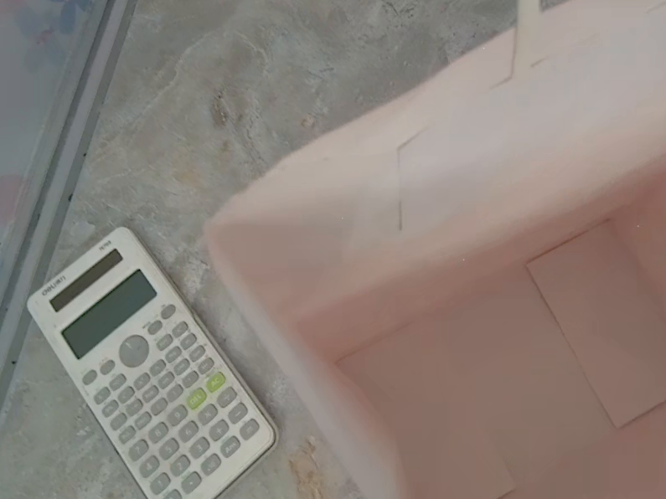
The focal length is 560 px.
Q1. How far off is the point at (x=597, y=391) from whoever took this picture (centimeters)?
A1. Depth: 33.1 cm.

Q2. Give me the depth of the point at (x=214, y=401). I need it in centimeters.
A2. It's 34.6 cm away.

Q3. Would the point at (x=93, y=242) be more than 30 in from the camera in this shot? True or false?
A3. false

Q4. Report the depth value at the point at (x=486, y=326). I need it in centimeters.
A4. It's about 34.7 cm away.

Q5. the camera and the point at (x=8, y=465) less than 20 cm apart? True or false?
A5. false

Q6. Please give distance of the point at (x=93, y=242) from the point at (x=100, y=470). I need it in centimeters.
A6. Just about 13.9 cm.

